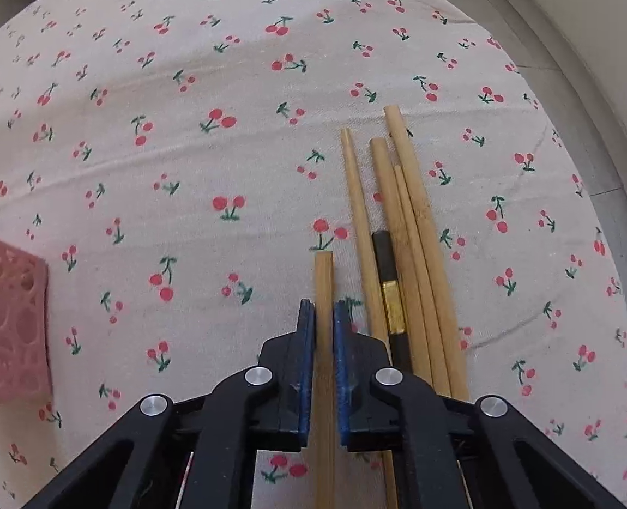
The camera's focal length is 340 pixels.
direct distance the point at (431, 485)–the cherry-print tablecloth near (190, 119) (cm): 16.7
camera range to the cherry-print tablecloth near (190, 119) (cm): 14.7
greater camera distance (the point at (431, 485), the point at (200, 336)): point at (200, 336)
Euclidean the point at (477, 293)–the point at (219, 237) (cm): 11.2
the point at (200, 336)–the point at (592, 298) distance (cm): 19.2
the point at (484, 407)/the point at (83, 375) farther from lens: point at (83, 375)
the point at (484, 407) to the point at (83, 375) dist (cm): 15.5
